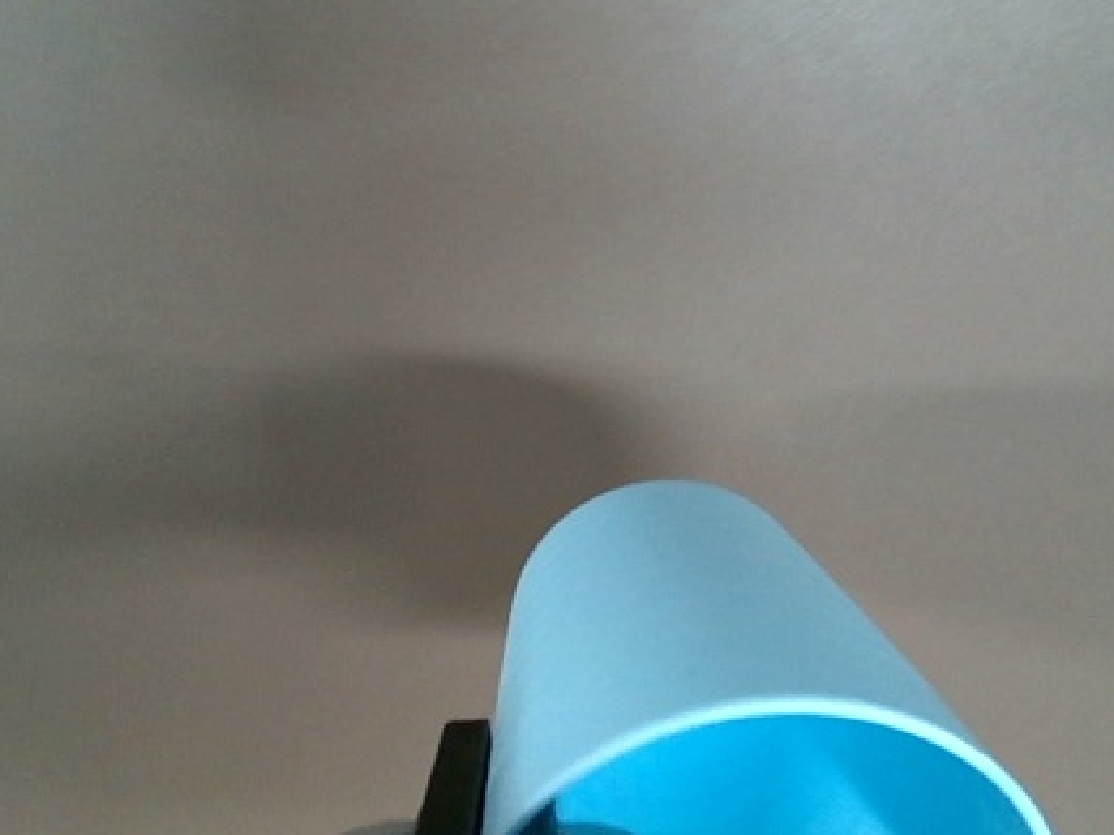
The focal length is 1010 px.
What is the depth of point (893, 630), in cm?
28.4
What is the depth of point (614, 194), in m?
0.24
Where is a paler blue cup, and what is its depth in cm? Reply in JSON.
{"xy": [703, 700], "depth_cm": 11.8}
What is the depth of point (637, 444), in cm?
26.3
